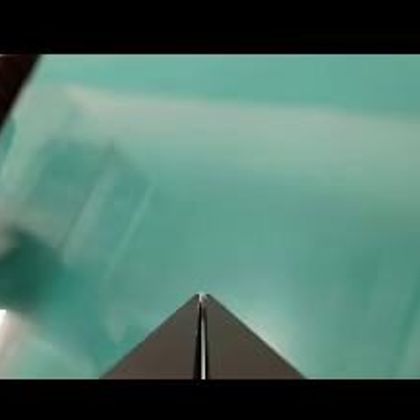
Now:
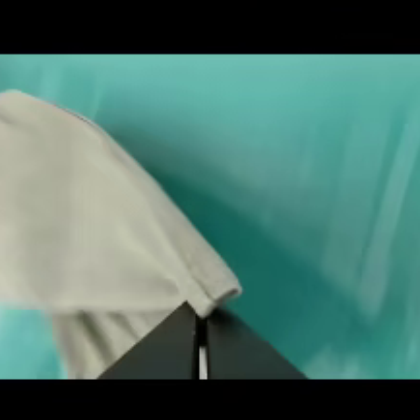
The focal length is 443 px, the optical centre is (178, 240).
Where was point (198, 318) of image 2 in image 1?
on the gripper
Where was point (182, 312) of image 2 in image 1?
on the gripper
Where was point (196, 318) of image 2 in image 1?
on the gripper
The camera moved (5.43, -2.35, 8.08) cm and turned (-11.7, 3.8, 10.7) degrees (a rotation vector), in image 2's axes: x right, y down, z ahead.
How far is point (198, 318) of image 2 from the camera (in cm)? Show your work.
Match in image 1: it moves with the camera, so can't triangulate
Estimated depth ≈ 14.6 cm
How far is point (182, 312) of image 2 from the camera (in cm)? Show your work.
Match in image 1: it moves with the camera, so can't triangulate
Estimated depth ≈ 14.8 cm
